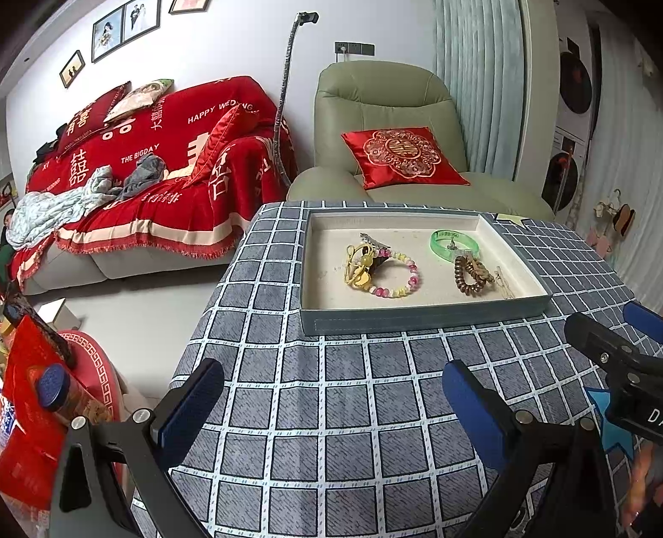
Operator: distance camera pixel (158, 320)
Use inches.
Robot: 39.3in
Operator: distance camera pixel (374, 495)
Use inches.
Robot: 4.9in
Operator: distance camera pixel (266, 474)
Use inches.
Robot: 5.4in
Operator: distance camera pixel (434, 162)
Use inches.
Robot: 35.8in
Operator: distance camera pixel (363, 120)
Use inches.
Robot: 42.8in
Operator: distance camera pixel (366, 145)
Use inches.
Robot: 38.3in
